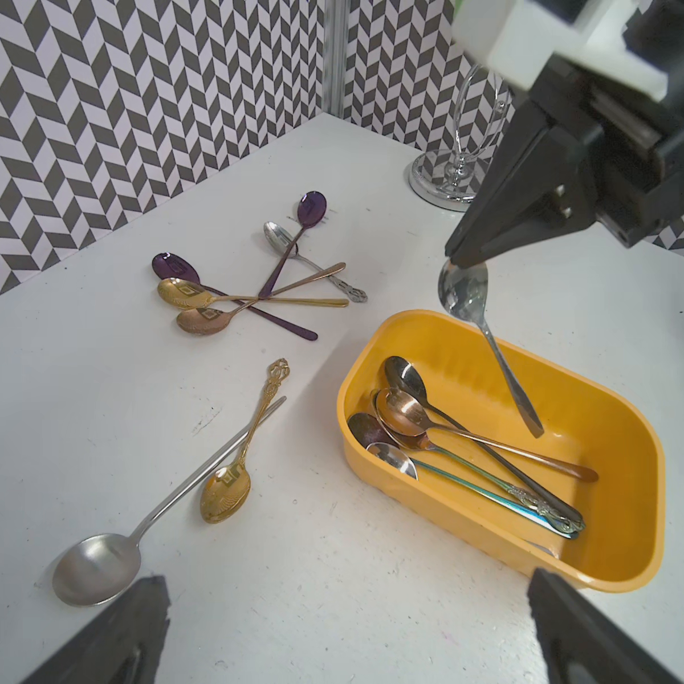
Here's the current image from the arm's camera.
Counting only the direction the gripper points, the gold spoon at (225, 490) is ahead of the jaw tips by 0.166 m.
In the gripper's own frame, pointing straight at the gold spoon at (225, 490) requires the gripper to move down.
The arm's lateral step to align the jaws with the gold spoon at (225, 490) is 0.078 m left.
